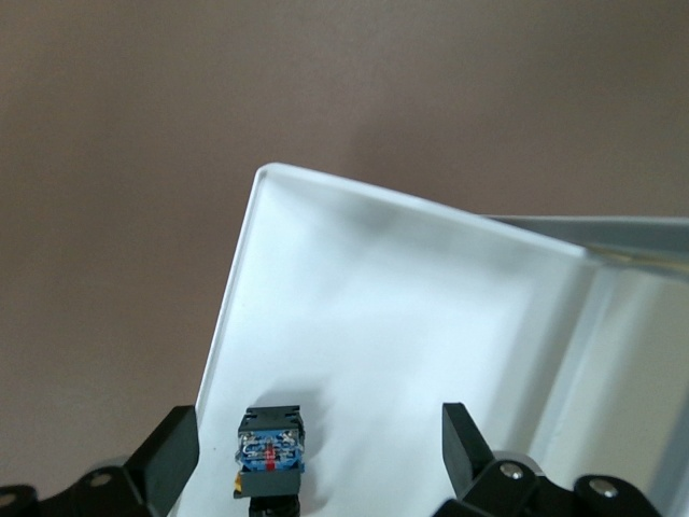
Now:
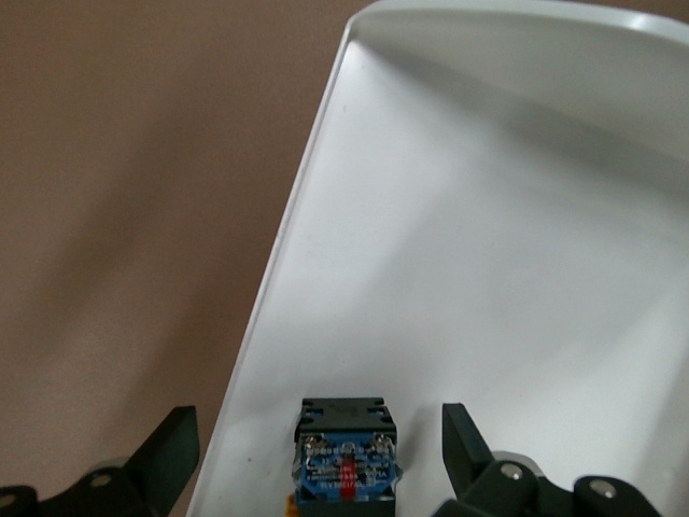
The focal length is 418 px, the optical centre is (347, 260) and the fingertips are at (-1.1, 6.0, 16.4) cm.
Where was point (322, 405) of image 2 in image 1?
[257, 412]
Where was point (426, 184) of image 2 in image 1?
[321, 268]
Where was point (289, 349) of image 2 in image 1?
[235, 376]
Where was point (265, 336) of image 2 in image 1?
[219, 368]
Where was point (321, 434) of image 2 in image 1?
[251, 431]
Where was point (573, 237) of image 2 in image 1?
[425, 295]
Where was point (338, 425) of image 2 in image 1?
[263, 426]
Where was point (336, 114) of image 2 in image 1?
[256, 225]
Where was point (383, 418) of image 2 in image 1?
[292, 420]
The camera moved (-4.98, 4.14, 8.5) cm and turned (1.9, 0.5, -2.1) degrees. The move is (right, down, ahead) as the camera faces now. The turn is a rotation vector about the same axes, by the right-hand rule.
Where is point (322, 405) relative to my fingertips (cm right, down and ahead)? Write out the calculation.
Same point in image 1: (257, 412)
Lens distortion: small
Corrected for the turn = (257, 412) rotated by (-1.9, -0.5, 2.1) degrees = (246, 425)
Parallax in x = 246 - 322 = -76 px
Pixels from centre = 246 - 347 = -101 px
Depth = (focal length · move right - pixels from centre · move ahead) / parallax = (418 · (-4.98) - (-101) · 8.5) / (-76) = (-2081.64 - (-858.5)) / (-76) = -1223.14 / (-76) = 16.1 cm
Right of the camera = (x - centre x) · depth / focal length = (322 - 347) · 16.1 / 418 = -1.0 cm
Down from the camera = (y - centre y) · depth / focal length = (405 - 260) · 16.1 / 418 = 5.6 cm
From the fingertips = (right, down, depth) - fingertips = (-1.0, 5.6, 16.1) - (-1.1, 6.0, 16.4) = (0.1, -0.4, -0.3) cm
Between the fingers? yes
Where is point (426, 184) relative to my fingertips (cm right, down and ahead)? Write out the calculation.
Same point in image 1: (321, 268)
Lens distortion: small
Corrected for the turn = (321, 268) rotated by (-1.9, -0.5, 2.1) degrees = (317, 281)
Parallax in x = 317 - 426 = -109 px
Pixels from centre = 317 - 347 = -30 px
Depth = (focal length · move right - pixels from centre · move ahead) / parallax = (418 · (-4.98) - (-30) · 8.5) / (-109) = (-2081.64 - (-255)) / (-109) = -1826.64 / (-109) = 16.8 cm
Right of the camera = (x - centre x) · depth / focal length = (426 - 347) · 16.8 / 418 = 3.2 cm
Down from the camera = (y - centre y) · depth / focal length = (184 - 260) · 16.8 / 418 = -3.1 cm
From the fingertips = (right, down, depth) - fingertips = (3.2, -3.1, 16.8) - (-1.1, 6.0, 16.4) = (4.3, -9.1, 0.4) cm
Between the fingers? no
